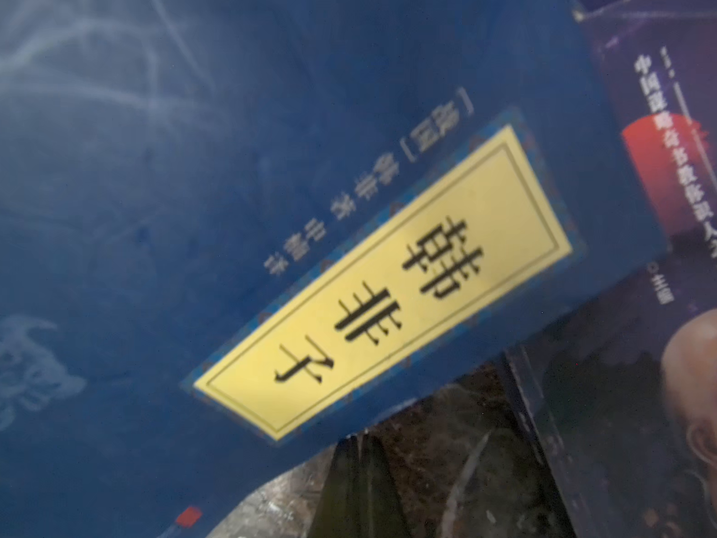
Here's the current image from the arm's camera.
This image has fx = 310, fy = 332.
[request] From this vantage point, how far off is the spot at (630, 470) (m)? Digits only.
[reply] 0.090
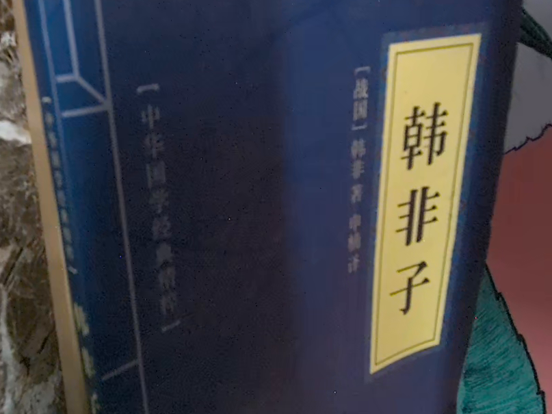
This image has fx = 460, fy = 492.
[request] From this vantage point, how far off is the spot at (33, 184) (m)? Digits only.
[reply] 0.133
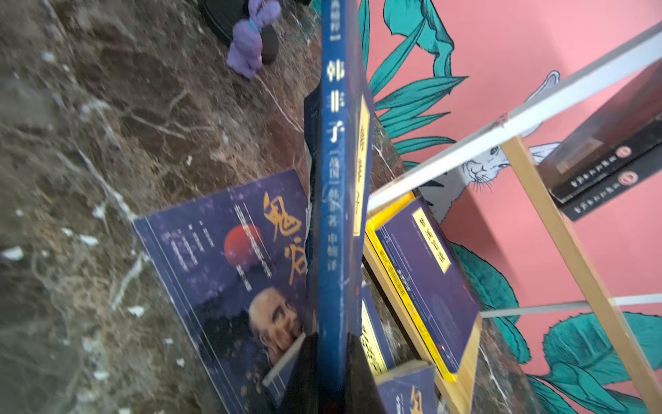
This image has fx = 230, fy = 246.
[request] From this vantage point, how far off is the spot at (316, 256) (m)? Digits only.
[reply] 0.076
